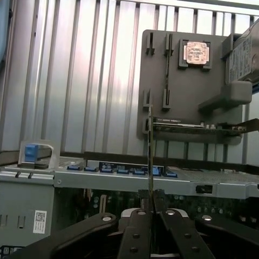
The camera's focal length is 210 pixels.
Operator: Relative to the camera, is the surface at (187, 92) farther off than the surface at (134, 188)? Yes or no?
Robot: yes
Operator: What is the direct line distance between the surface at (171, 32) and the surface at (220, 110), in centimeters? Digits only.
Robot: 18.4
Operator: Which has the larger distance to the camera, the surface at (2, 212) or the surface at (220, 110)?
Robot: surface at (220, 110)
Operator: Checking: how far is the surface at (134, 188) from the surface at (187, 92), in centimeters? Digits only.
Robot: 24.3
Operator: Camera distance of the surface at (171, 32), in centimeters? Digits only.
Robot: 41.9
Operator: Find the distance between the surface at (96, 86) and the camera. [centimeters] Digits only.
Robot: 42.0
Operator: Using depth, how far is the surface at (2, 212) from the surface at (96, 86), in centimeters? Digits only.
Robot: 26.1
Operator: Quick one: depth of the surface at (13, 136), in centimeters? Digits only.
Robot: 41.5
